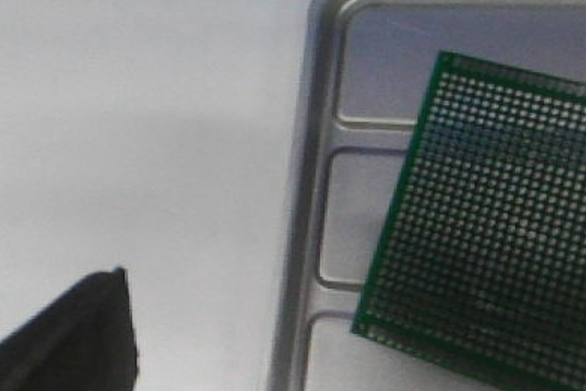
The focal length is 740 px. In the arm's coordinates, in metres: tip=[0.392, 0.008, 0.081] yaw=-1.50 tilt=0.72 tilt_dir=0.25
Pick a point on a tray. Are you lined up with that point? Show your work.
Tray: pixel (307, 223)
Going straight down, the gripper lands at: (415, 343)
Error right in the picture ≈ -0.029 m
Error up in the picture ≈ 0.032 m
Picture right, in the arm's axes = (cos(yaw), sin(yaw)) = (cos(-1.50), sin(-1.50)) = (0.071, -0.997)
Picture up, in the arm's axes = (-sin(yaw), cos(yaw)) = (0.997, 0.071)
Move = error right × picture right + error up × picture up = -0.029 × (0.071, -0.997) + 0.032 × (0.997, 0.071) = (0.030, 0.031) m
Goal = tip + move = (0.392, 0.008) + (0.030, 0.031) = (0.422, 0.039) m
Distance to move = √(0.030² + 0.031²) = 0.043 m
Lined up (within 0.02 m)? 0.043 ≥ 0.02, so no
